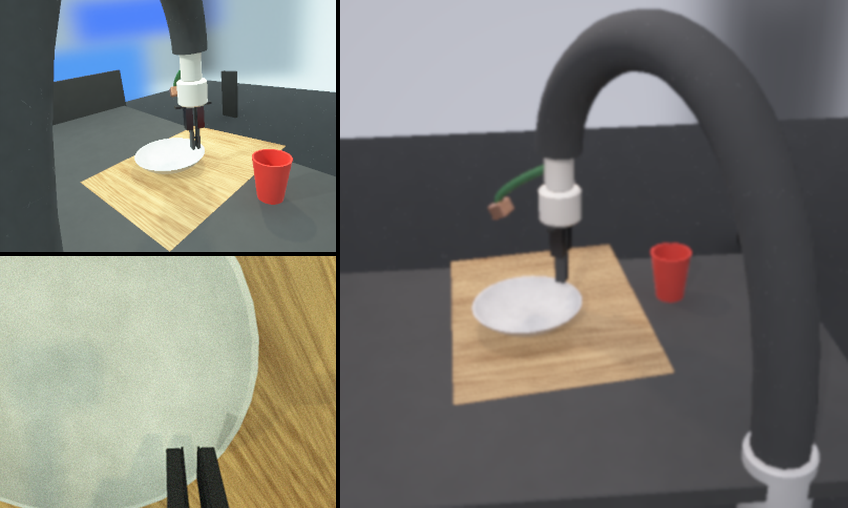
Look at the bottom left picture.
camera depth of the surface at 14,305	15.8cm
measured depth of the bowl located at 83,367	17.3cm
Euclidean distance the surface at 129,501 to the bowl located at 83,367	8.1cm
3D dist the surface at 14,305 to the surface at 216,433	12.4cm
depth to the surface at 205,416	16.7cm
